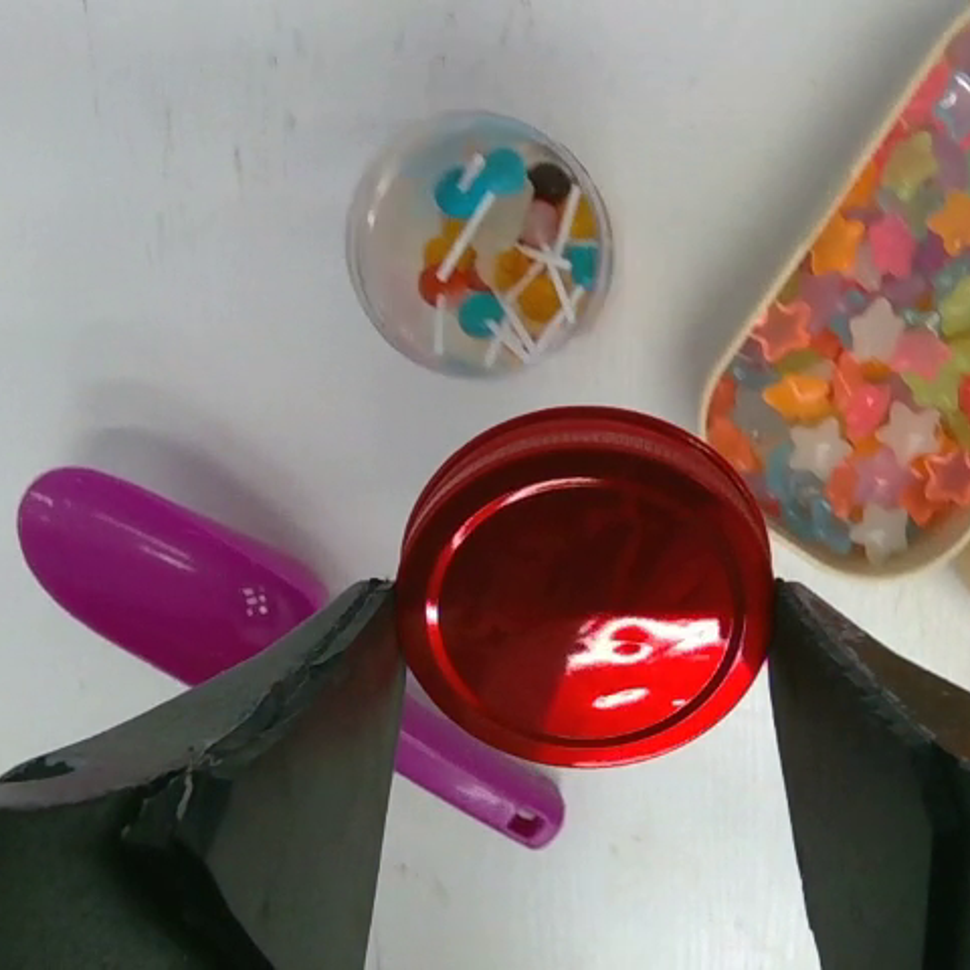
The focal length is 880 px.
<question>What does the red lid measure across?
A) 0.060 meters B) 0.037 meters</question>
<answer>A</answer>
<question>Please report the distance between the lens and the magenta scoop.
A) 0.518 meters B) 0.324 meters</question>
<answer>B</answer>
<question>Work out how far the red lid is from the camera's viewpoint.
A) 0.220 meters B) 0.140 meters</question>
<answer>B</answer>
